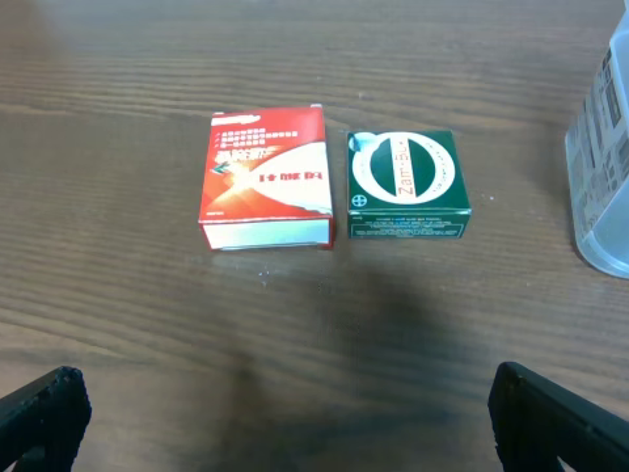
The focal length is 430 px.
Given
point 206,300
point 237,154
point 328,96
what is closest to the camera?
point 206,300

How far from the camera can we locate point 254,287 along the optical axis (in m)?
0.230

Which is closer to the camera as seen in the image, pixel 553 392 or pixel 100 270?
pixel 553 392

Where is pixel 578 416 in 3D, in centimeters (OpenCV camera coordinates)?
(4.2, 2.9, 7.2)

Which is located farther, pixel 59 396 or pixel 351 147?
pixel 351 147

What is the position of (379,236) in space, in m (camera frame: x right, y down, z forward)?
(0.036, 0.000, 0.244)

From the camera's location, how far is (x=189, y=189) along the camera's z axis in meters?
0.273

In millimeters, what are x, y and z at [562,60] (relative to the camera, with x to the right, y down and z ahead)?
(185, -131, 334)

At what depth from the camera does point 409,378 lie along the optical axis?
20.1 centimetres

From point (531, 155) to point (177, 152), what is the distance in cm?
23.3

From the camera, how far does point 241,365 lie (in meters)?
0.205

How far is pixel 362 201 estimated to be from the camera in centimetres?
23.1

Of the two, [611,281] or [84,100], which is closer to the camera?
[611,281]

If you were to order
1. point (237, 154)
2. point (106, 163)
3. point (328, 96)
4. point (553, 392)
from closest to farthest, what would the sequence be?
point (553, 392) → point (237, 154) → point (106, 163) → point (328, 96)

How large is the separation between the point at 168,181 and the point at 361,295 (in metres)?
0.149

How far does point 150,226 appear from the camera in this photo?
0.842 ft

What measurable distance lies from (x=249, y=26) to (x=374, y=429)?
0.350 m

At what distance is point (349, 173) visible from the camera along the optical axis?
242 mm

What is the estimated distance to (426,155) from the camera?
0.247 metres

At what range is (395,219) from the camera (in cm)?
23.2

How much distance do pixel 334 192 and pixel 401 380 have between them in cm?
11.8

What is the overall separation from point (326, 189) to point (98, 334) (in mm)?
144

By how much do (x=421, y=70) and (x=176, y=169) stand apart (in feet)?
0.659
